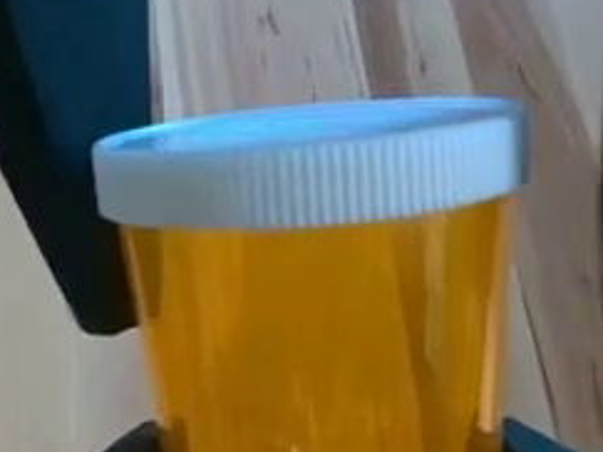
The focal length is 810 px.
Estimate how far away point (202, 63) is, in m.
0.35
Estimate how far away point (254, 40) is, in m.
0.35
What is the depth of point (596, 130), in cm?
33.5
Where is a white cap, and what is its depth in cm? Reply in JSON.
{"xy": [388, 160], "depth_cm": 7.1}
